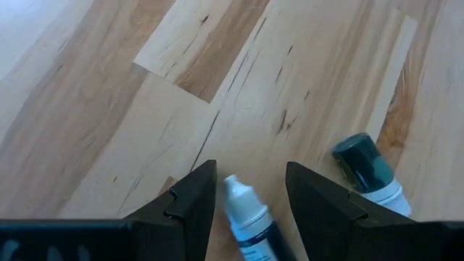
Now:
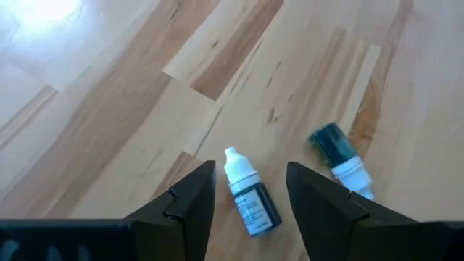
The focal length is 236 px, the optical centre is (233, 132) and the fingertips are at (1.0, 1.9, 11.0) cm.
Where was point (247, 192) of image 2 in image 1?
[256, 242]
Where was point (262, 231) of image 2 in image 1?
out of view
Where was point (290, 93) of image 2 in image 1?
[305, 89]
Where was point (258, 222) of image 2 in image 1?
out of view
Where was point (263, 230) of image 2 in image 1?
out of view
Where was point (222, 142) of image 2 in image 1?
[221, 161]
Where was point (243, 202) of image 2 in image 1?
[251, 255]
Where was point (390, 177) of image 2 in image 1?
[426, 195]
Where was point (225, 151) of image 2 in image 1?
[225, 181]
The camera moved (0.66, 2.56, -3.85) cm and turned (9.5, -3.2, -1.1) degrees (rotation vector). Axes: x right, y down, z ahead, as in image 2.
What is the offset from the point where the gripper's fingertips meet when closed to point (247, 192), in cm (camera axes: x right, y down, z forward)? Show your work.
Same point in image 1: (256, 242)
Lens distortion: small
With the camera's turn undone = (256, 242) rotated by (-9.5, 3.2, 1.1) degrees = (270, 296)
Disparity in y = 296 - 192 = 104 px
Pixels from centre = 296 - 132 = 164 px
Depth = (focal length × move down - pixels from centre × move ahead) / disparity = (236 × 2.56 - 164 × (-3.85)) / 104 = (604.16 - (-631.4)) / 104 = 1235.56 / 104 = 11.9 cm
Right of the camera = (x - centre x) × depth / focal length = (247 - 233) × 11.9 / 236 = 0.7 cm
Down from the camera = (y - centre y) × depth / focal length = (192 - 132) × 11.9 / 236 = 3.0 cm
Offset = (right, down, depth) - fingertips = (0.7, 3.0, 11.9) - (1.0, 1.9, 11.0) = (-0.3, 1.1, 0.9) cm
Between the fingers? maybe
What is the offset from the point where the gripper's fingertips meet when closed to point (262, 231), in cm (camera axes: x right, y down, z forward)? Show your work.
Same point in image 1: out of view, so can't triangulate
Depth by eye ≈ 11.9 cm
Right of the camera = (x - centre x) × depth / focal length = (262 - 233) × 11.9 / 236 = 1.5 cm
Down from the camera = (y - centre y) × depth / focal length = (231 - 132) × 11.9 / 236 = 5.0 cm
Offset = (right, down, depth) - fingertips = (1.5, 5.0, 11.9) - (1.0, 1.9, 11.0) = (0.5, 3.1, 0.9) cm
Between the fingers? no
